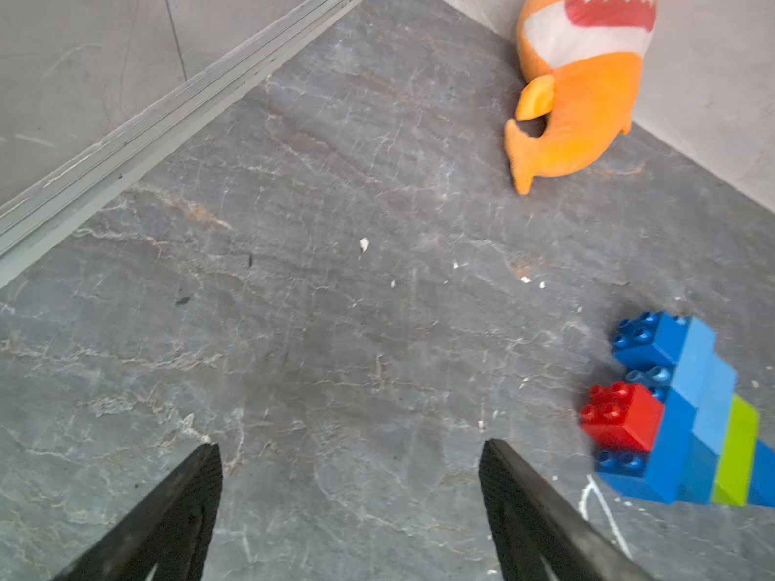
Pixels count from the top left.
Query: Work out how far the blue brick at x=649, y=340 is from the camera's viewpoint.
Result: 0.226 m
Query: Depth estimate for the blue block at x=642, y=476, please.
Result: 0.191 m
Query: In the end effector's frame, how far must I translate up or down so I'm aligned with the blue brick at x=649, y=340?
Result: Down: 0.049 m
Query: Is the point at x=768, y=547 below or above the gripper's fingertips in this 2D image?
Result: Below
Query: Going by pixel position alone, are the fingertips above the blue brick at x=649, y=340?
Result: No
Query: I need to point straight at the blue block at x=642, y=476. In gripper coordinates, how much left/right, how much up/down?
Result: Right: 0.171 m; down: 0.095 m
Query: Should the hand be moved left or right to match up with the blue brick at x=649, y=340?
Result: Right
